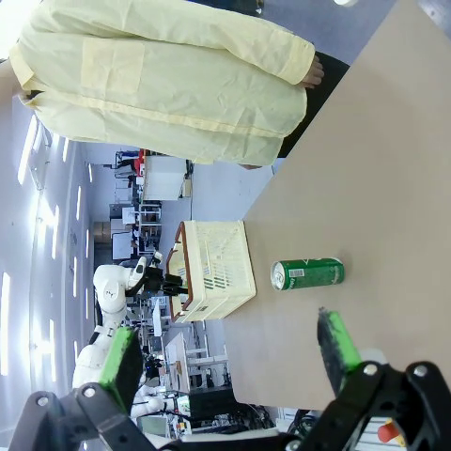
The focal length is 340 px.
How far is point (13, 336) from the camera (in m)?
3.132
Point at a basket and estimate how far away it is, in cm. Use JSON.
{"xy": [209, 257], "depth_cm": 99.6}
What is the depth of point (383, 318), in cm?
50.7
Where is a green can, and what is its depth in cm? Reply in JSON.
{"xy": [290, 274], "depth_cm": 56.8}
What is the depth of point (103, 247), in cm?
508.8
